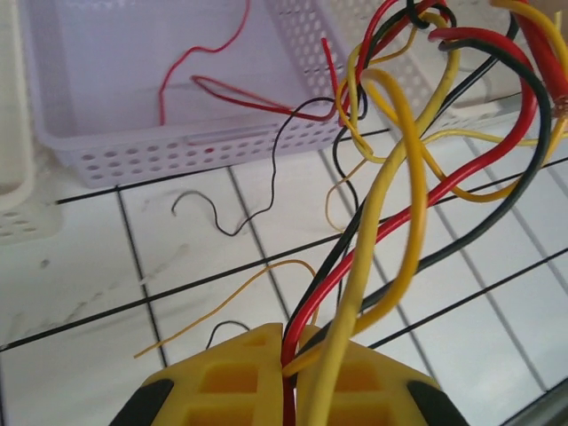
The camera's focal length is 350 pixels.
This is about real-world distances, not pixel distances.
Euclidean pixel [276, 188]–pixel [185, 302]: 13 cm.
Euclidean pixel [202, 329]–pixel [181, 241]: 7 cm.
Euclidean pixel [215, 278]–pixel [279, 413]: 24 cm.
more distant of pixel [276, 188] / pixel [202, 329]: Pixel [276, 188].
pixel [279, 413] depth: 6 cm.
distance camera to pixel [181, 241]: 29 cm.
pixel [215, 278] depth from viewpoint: 29 cm.
